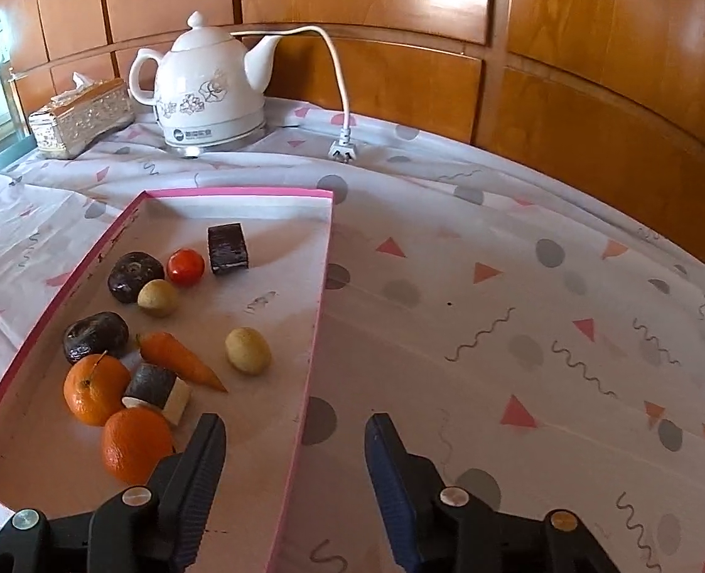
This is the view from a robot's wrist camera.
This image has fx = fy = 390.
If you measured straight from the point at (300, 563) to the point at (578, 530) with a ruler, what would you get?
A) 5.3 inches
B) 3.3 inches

A

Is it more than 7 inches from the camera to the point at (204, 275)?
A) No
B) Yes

B

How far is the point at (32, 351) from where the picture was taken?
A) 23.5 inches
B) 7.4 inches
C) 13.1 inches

B

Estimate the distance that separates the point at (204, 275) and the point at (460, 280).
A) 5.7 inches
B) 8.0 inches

B

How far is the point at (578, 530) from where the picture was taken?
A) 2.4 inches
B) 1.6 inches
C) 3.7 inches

A

